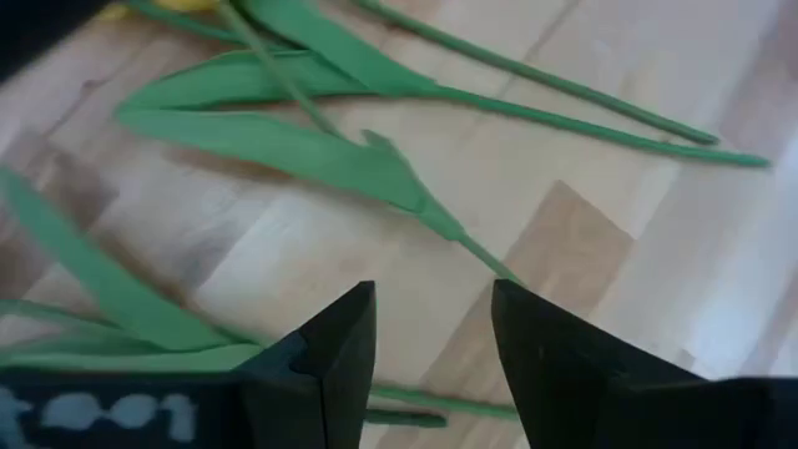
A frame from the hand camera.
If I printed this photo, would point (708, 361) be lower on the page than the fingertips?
yes
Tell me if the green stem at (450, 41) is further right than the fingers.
yes
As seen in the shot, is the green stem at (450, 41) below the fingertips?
no
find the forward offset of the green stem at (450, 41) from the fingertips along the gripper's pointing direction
about 3.8 in
